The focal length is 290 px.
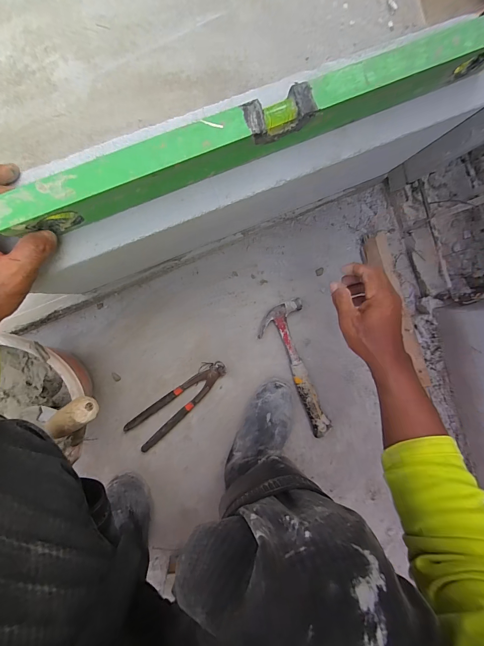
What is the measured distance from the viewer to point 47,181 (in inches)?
9.14

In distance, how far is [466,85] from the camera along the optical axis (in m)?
0.324

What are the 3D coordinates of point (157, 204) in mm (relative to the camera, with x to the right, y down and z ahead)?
(-88, -123, 299)

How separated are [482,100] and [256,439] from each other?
1.849ft

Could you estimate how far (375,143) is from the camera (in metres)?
0.321

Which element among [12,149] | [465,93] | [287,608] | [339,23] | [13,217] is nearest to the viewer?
[287,608]

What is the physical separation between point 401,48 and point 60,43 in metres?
0.544

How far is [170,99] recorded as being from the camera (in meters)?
0.511

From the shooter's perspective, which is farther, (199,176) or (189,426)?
(189,426)

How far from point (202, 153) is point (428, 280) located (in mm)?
519

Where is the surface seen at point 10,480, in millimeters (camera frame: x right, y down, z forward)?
(-201, 137, 250)

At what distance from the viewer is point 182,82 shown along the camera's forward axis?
0.511 m

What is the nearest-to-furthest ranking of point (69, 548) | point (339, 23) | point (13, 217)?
point (13, 217)
point (69, 548)
point (339, 23)

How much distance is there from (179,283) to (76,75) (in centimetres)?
38.4

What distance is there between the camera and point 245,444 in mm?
519

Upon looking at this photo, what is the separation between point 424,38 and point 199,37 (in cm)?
42.3

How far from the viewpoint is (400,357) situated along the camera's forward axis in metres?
0.342

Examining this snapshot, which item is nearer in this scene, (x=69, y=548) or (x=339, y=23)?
(x=69, y=548)

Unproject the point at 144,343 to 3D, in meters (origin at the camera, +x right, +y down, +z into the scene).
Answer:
(-0.186, 0.038, 0.548)

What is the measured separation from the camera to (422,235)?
1.810 ft

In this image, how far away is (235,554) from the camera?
0.644 feet

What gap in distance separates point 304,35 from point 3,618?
0.889 meters
